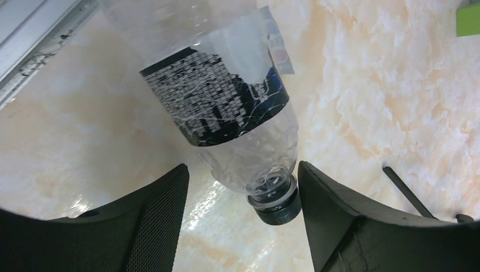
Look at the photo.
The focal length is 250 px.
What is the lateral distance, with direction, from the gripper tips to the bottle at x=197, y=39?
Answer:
left by 17 mm
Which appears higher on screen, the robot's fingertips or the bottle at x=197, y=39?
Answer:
the bottle at x=197, y=39
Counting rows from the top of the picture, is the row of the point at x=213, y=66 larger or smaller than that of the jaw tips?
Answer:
smaller
